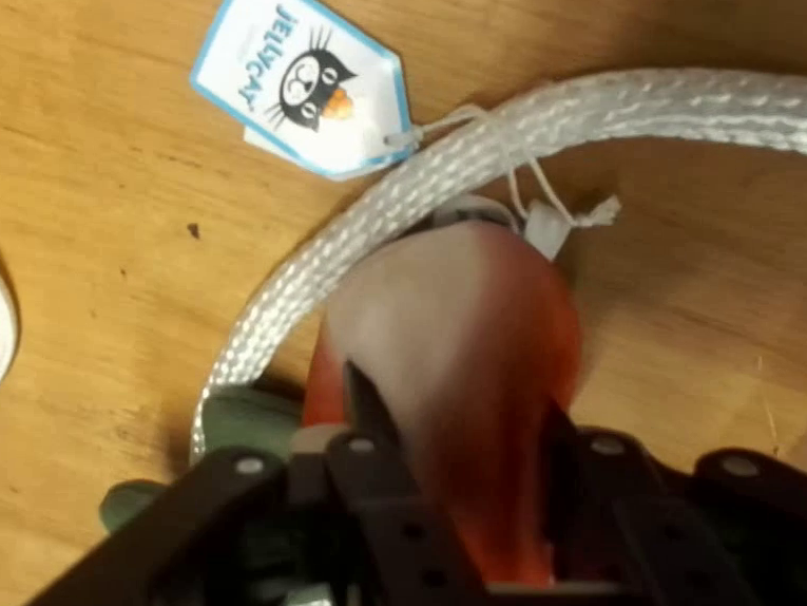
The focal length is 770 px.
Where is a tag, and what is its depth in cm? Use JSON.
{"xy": [293, 71], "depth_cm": 17.5}
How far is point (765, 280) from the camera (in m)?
0.171
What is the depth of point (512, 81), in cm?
16.4
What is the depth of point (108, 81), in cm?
19.0
